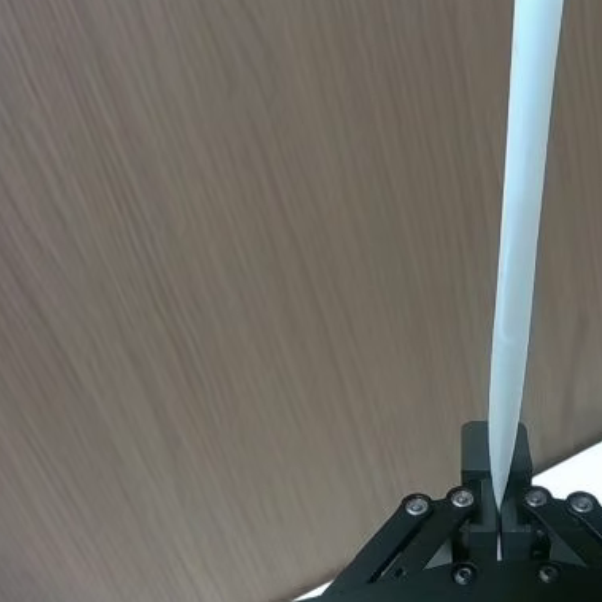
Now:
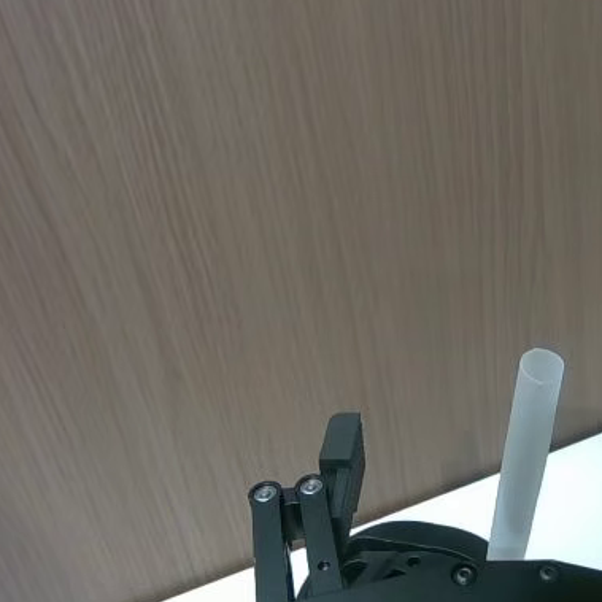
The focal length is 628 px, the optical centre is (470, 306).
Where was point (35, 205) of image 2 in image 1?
[24, 300]
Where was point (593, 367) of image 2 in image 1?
[578, 383]
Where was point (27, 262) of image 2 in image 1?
[22, 353]
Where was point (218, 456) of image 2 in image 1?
[222, 511]
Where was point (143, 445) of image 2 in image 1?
[150, 509]
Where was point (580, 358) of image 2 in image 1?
[564, 375]
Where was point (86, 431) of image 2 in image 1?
[94, 502]
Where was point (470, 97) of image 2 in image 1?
[426, 145]
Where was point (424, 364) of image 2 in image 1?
[412, 400]
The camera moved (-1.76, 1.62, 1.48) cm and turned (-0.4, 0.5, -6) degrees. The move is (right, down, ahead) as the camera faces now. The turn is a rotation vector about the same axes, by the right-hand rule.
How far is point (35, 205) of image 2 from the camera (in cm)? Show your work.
Same point in image 1: (24, 300)
Lens distortion: too large to triangulate
Estimated depth ≈ 25.2 cm
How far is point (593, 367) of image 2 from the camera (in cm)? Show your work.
Same point in image 1: (578, 383)
Lens distortion: small
With the camera's turn undone = (578, 383) rotated by (0.4, -0.5, 6) degrees = (564, 389)
Parallax in x = 564 − 593 = -29 px
Pixels from centre = 564 − 470 = 94 px
Depth = (focal length × move right − pixels from centre × move ahead) ÷ parallax = (628 × (-1.76) − 94 × 1.48) ÷ (-29) = (-1105.28 − 139.12) ÷ (-29) = -1244.4 ÷ (-29) = 42.9 cm
